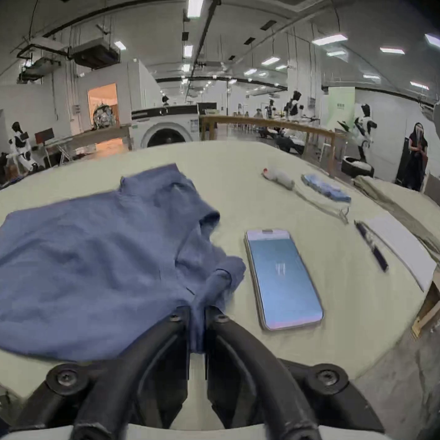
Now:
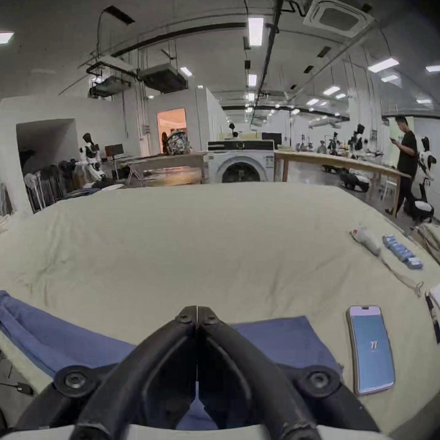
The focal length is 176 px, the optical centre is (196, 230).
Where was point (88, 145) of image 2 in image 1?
[18, 135]
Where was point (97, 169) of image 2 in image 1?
[28, 158]
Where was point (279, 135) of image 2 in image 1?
[214, 104]
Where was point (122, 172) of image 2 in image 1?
[54, 158]
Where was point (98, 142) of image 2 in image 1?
[27, 129]
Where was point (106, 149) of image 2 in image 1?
[36, 136]
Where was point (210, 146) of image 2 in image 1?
[134, 116]
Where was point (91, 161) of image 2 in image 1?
[21, 150]
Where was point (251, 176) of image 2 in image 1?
[177, 141]
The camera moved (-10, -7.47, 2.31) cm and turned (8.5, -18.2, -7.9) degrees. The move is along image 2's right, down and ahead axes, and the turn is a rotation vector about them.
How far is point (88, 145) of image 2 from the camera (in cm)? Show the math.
Same point in image 1: (18, 135)
Lens distortion: too large to triangulate
Estimated depth ≈ 323.9 cm
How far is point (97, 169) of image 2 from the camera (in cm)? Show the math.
Same point in image 1: (28, 158)
Lens distortion: too large to triangulate
Estimated depth ≈ 359.3 cm
